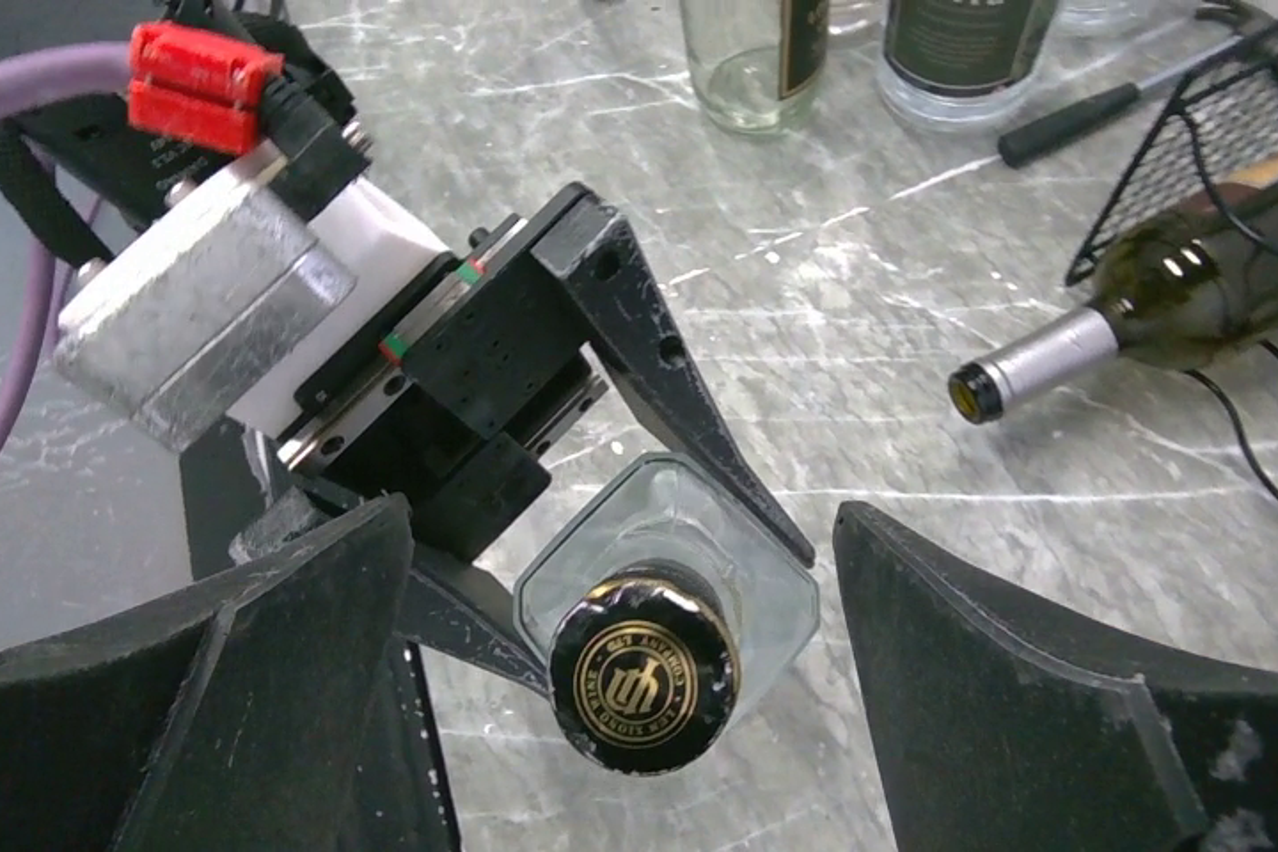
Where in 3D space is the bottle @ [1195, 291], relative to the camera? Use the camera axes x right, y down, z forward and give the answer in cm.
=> (23.8, -5.7, 33.2)
